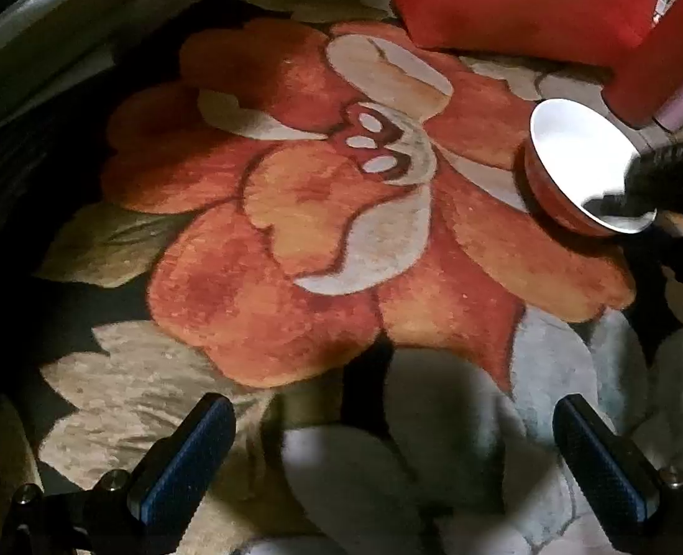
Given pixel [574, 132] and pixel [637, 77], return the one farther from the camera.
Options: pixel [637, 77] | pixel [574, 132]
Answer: pixel [637, 77]
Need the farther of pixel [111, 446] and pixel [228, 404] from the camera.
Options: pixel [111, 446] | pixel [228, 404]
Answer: pixel [111, 446]
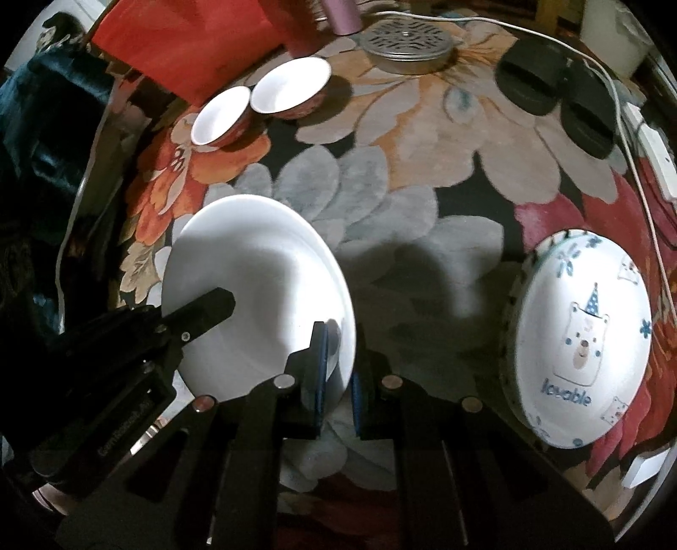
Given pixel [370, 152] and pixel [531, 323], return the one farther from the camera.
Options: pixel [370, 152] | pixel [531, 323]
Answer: pixel [370, 152]
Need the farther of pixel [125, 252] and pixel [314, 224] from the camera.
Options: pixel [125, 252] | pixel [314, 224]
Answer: pixel [125, 252]
